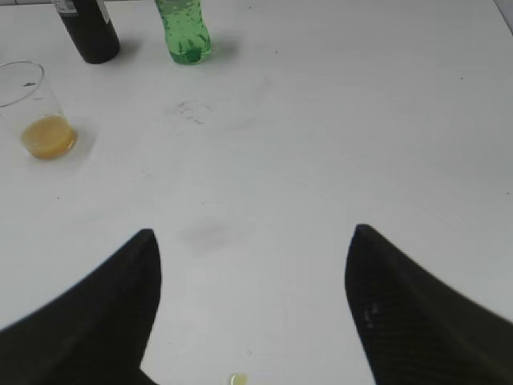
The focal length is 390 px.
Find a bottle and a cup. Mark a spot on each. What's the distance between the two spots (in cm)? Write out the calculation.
Bottle: at (86, 19), depth ~ 51.9 cm
Cup: at (30, 111), depth ~ 41.1 cm
Difference across the image ~ 13.9 cm
Depth difference = 51.9 - 41.1 = 10.8 cm
Total distance = sqrt(difference across the image**2 + depth difference**2) = sqrt(13.9**2 + 10.8**2) = 17.6 cm
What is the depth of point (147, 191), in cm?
41.8
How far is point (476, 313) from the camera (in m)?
0.077
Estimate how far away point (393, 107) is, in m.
0.465
